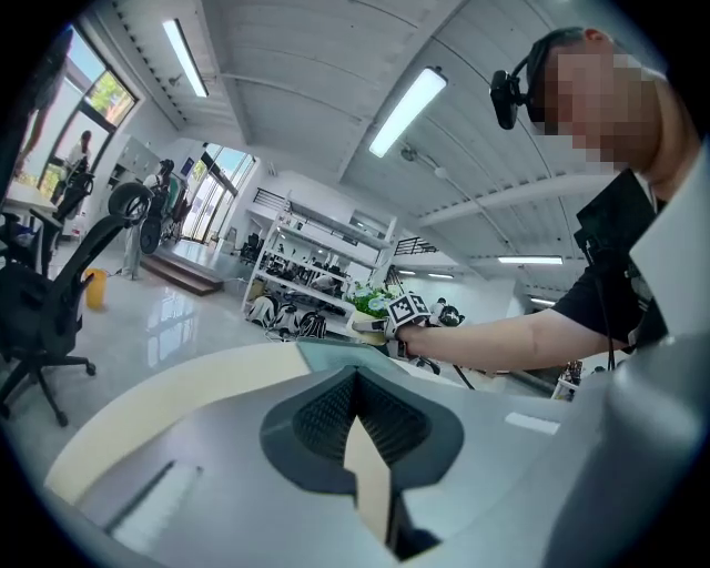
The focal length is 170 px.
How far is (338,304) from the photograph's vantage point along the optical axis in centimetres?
271.4

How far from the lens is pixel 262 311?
2036mm

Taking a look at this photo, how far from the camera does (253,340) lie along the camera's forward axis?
1.71 meters

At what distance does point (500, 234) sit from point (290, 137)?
415.5 cm

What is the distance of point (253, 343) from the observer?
1652mm

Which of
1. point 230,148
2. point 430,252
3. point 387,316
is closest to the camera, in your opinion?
point 387,316

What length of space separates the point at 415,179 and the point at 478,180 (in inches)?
37.74

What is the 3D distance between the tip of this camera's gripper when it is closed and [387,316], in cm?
32.7

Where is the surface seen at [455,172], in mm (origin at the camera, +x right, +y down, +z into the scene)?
(1380, -1500, 1830)

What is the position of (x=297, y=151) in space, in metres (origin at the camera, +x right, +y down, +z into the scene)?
(-1.029, -2.421, 2.539)

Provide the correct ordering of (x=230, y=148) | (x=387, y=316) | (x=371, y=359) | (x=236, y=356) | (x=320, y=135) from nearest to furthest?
(x=236, y=356), (x=387, y=316), (x=371, y=359), (x=320, y=135), (x=230, y=148)

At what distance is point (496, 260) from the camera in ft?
10.75

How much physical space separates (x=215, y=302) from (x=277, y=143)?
9.727ft

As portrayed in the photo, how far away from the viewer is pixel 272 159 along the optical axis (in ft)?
8.47

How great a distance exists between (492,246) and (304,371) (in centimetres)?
424.4

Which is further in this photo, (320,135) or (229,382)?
(320,135)

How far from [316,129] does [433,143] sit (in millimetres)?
1634

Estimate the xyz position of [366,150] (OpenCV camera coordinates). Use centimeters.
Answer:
(19.1, -197.3, 211.1)

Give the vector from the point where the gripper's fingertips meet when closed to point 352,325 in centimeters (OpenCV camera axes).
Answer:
(-1.3, 7.3, 37.2)

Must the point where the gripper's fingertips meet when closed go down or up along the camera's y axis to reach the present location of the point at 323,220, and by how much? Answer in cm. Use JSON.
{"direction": "up", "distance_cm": 114.2}

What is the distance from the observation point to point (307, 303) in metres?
3.23

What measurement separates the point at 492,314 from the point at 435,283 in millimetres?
2078

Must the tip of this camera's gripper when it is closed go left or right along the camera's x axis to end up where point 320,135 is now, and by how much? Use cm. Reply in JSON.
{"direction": "left", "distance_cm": 51.8}

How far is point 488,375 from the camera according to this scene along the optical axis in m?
3.43

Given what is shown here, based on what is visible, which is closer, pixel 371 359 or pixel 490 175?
pixel 371 359

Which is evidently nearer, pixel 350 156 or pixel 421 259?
pixel 350 156

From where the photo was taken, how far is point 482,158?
1399 millimetres
